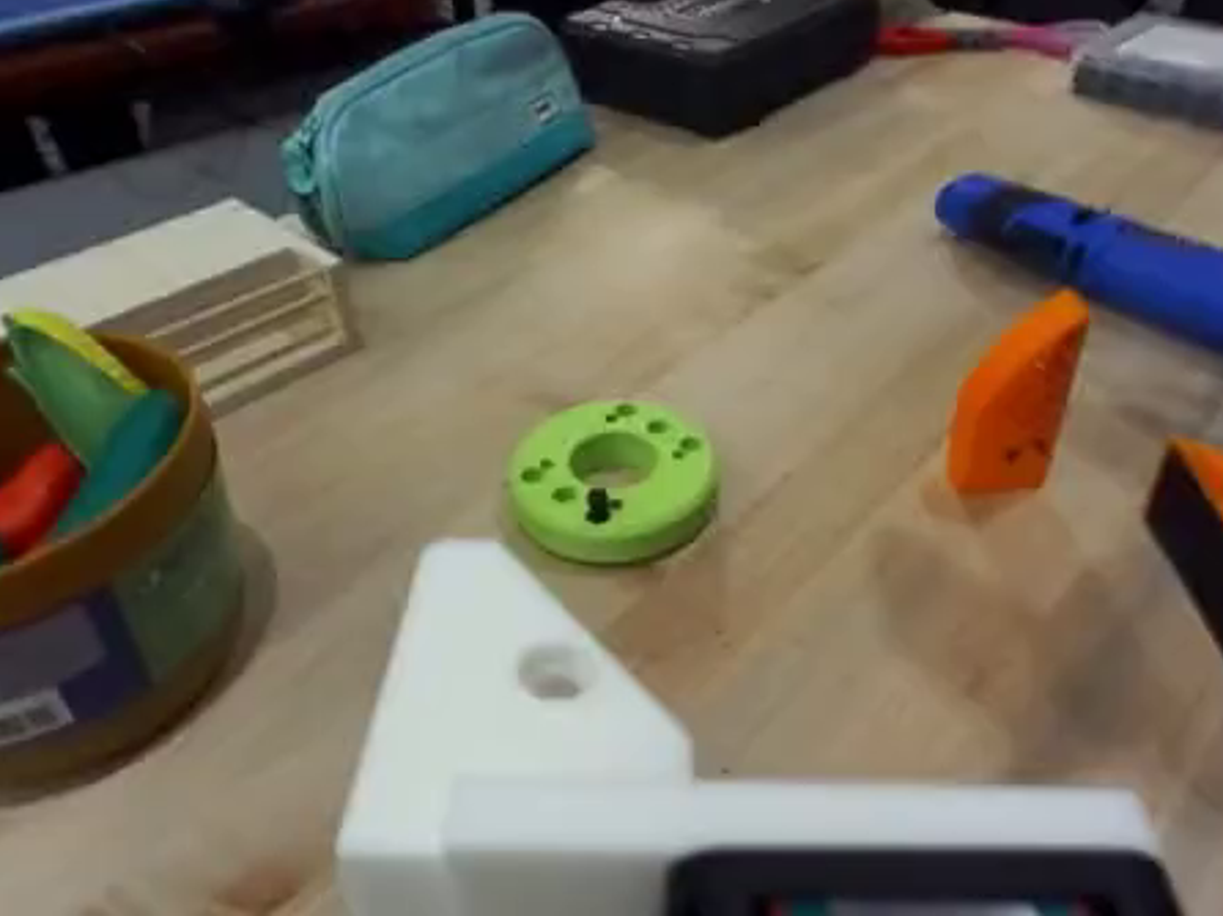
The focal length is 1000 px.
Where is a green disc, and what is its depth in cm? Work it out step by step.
Position in the image: (599, 451)
Opposite edges: (508, 482), (717, 482)
Size in the image = 717 - 508 = 209 px
Actual size ~ 8.6 cm
Depth = focal length * actual size / size in the image = 1000 * 8.6 / 209 = 41.1 cm
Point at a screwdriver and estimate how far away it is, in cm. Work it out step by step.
Position in the image: (1172, 281)
Opposite edges: (1122, 310), (1153, 231)
Size in the image = sqrt((1153 - 1122)**2 + (310 - 231)**2) = 85 px
Actual size ~ 4.3 cm
Depth = focal length * actual size / size in the image = 1000 * 4.3 / 85 = 50.6 cm
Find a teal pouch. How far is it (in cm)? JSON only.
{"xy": [429, 138], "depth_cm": 60.6}
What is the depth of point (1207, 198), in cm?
65.2
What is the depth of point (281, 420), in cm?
47.9
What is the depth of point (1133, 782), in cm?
32.4
